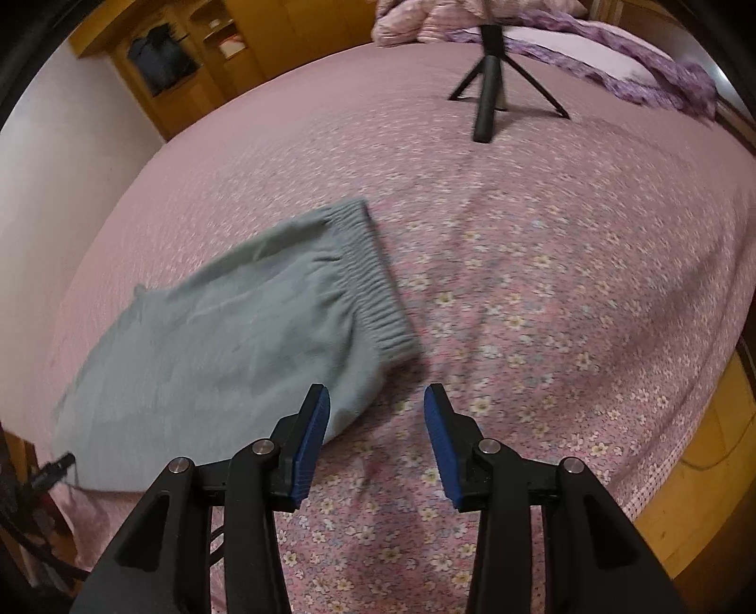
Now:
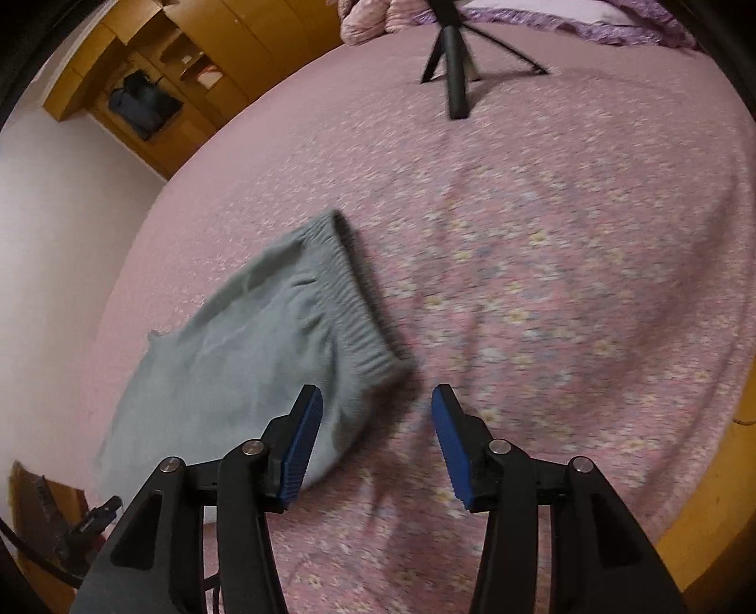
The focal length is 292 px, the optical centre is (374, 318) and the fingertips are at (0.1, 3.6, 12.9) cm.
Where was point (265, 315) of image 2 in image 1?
[273, 285]
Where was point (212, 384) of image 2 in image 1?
[203, 346]
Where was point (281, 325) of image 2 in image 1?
[295, 296]
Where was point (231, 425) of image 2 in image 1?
[221, 389]
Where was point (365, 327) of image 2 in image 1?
[390, 308]
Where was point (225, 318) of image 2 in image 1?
[228, 282]
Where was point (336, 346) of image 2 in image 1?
[355, 322]
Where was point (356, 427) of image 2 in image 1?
[363, 400]
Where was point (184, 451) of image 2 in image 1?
[161, 411]
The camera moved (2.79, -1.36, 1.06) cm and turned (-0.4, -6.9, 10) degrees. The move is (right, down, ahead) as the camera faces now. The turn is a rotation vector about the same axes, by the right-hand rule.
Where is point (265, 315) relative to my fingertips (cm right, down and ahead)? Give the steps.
Match in image 1: (273, 285)
Lens distortion: small
Corrected for the turn = (273, 285) rotated by (0.4, 6.9, -10) degrees = (307, 299)
Shift in x = 307 - 265 = 42 px
Pixels from centre = 307 - 374 = -67 px
Depth = (focal length * move right - pixels from centre * move ahead) / shift = (292 * 2.79 - (-67) * 1.06) / 42 = (814.68 - (-71.02)) / 42 = 885.7 / 42 = 21.1 cm
Right of the camera ≈ -8.3 cm
Down from the camera ≈ -0.2 cm
From the fingertips = (right, down, depth) - fingertips = (-8.3, -0.2, 21.1) - (0.1, 3.6, 12.9) = (-8.4, -3.8, 8.2) cm
Between the fingers? no
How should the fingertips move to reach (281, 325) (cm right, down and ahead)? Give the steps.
Match in image 1: (295, 296)
Lens distortion: small
Corrected for the turn = (295, 296) rotated by (0.4, 6.9, -10) degrees = (329, 305)
Shift in x = 329 - 281 = 48 px
Pixels from centre = 329 - 374 = -45 px
Depth = (focal length * move right - pixels from centre * move ahead) / shift = (292 * 2.79 - (-45) * 1.06) / 48 = (814.68 - (-47.7)) / 48 = 862.38 / 48 = 18.0 cm
Right of the camera ≈ -6.0 cm
Down from the camera ≈ 0.5 cm
From the fingertips = (right, down, depth) - fingertips = (-6.0, 0.5, 18.0) - (0.1, 3.6, 12.9) = (-6.1, -3.1, 5.1) cm
Between the fingers? no
